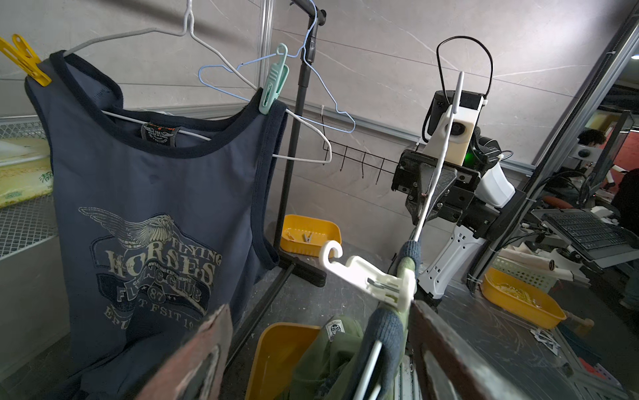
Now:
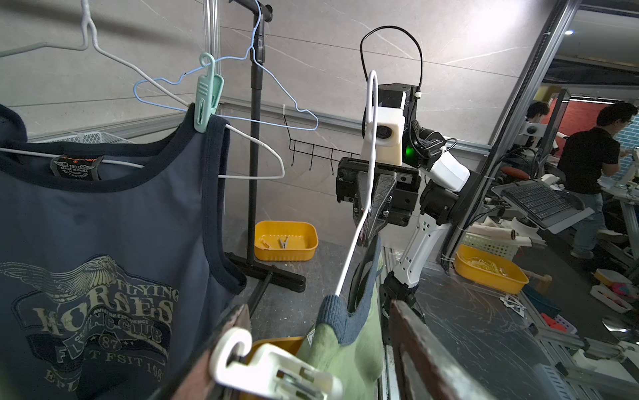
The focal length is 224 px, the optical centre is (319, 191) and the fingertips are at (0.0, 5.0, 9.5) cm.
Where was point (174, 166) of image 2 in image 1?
[236, 142]
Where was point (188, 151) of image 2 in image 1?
[250, 130]
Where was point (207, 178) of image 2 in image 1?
[263, 155]
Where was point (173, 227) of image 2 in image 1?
[226, 197]
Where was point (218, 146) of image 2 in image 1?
[277, 127]
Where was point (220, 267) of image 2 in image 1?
[260, 240]
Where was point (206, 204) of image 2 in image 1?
[259, 179]
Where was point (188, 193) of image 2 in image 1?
[245, 167]
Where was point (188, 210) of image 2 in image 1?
[242, 182]
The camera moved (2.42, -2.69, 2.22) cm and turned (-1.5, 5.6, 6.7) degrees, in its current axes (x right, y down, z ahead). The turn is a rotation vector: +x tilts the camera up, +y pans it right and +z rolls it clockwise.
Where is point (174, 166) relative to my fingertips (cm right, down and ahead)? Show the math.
In image 1: (236, 142)
Lens distortion: small
With the camera's turn undone = (236, 142) rotated by (1.5, -5.6, -6.7) degrees = (204, 145)
Disparity in x = 204 − 174 = 30 px
Pixels from centre = 204 − 319 = -115 px
Depth = (focal length × move right − pixels from centre × move ahead) ÷ disparity = (224 × 2.42 − (-115) × 2.22) ÷ 30 = (542.08 − (-255.3)) ÷ 30 = 797.38 ÷ 30 = 26.6 cm
Right of the camera ≈ -17.2 cm
Down from the camera ≈ -2.7 cm
From the fingertips = (right, down, depth) − fingertips = (-17.2, -2.7, 26.6) − (0.0, 5.0, 9.5) = (-17.2, -7.7, 17.1) cm
Is that point where the fingertips would close? no
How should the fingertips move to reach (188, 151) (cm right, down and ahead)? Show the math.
In image 1: (250, 130)
Lens distortion: small
With the camera's turn undone = (250, 130) rotated by (1.5, -5.6, -6.7) degrees = (217, 131)
Disparity in x = 217 − 188 = 29 px
Pixels from centre = 217 − 319 = -102 px
Depth = (focal length × move right − pixels from centre × move ahead) ÷ disparity = (224 × 2.42 − (-102) × 2.22) ÷ 29 = (542.08 − (-226.44)) ÷ 29 = 768.52 ÷ 29 = 26.5 cm
Right of the camera ≈ -15.5 cm
Down from the camera ≈ -4.4 cm
From the fingertips = (right, down, depth) − fingertips = (-15.5, -4.4, 26.5) − (0.0, 5.0, 9.5) = (-15.5, -9.4, 17.0) cm
Is that point where the fingertips would close? no
